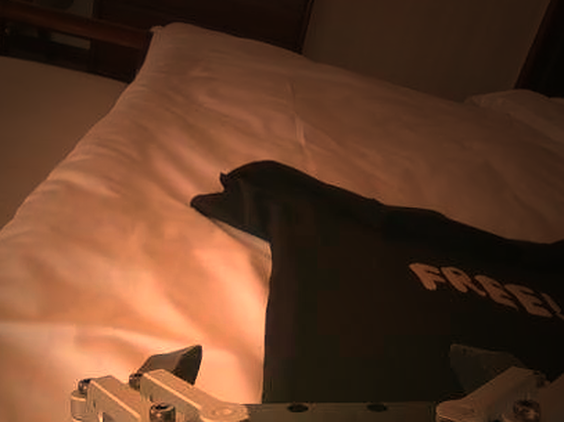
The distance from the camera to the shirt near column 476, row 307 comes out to 50.1 centimetres.
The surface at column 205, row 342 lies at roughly 37.2 centimetres from the camera.
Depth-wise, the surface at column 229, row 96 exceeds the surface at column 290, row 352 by 66.5 centimetres.
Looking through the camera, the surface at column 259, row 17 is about 305.6 centimetres away.
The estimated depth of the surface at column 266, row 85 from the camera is 116.0 centimetres.
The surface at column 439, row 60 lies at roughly 368.5 centimetres from the camera.
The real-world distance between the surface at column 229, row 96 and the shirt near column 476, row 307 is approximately 66.9 centimetres.
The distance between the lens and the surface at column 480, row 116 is 152.6 centimetres.
